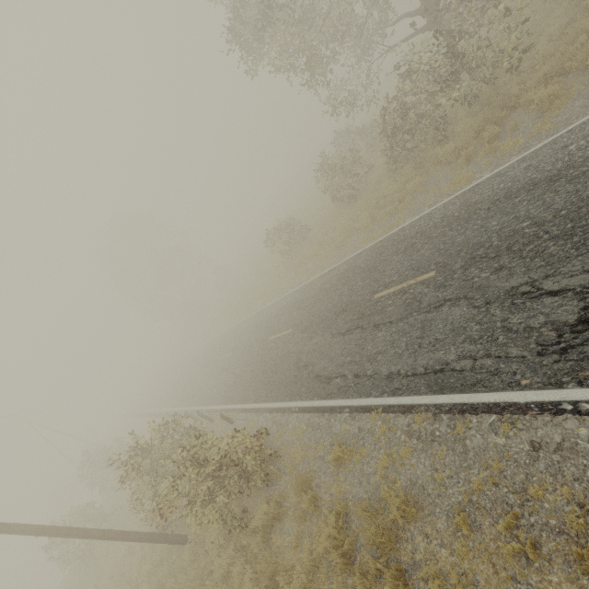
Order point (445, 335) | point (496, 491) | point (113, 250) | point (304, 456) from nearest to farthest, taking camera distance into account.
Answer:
point (496, 491) → point (445, 335) → point (304, 456) → point (113, 250)

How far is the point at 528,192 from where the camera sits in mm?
7254

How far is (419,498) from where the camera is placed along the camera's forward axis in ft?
17.4

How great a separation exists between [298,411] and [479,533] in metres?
6.08

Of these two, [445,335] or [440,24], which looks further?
[440,24]

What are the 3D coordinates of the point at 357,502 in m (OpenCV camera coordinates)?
(1.33, 4.40, 6.22)

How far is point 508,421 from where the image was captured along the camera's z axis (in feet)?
16.1

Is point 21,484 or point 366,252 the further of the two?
point 21,484

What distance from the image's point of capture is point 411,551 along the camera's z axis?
491 cm

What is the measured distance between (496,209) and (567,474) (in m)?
6.28

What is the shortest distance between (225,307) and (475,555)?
30.9 m

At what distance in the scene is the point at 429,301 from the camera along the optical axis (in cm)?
772

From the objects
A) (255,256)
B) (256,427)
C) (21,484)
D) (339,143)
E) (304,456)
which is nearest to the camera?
(304,456)

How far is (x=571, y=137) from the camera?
24.0 feet

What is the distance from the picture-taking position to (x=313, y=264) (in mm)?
18266

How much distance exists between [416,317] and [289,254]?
16.8 meters

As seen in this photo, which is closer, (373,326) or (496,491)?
(496,491)

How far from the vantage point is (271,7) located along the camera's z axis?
11.2 metres

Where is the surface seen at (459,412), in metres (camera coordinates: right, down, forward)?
(3.13, 2.24, 5.59)

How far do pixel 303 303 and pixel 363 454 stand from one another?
888 cm

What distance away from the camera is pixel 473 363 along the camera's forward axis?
5805 millimetres
